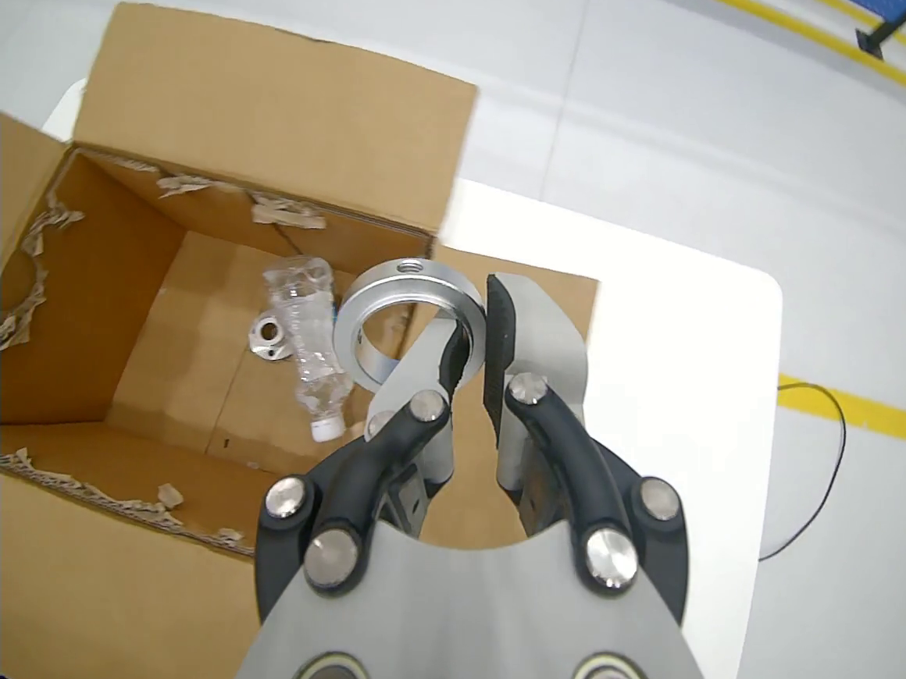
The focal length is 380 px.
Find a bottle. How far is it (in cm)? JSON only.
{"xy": [308, 339], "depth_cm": 37.0}
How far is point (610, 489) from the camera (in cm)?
6.6
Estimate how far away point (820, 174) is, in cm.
133.2
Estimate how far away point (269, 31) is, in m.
0.286
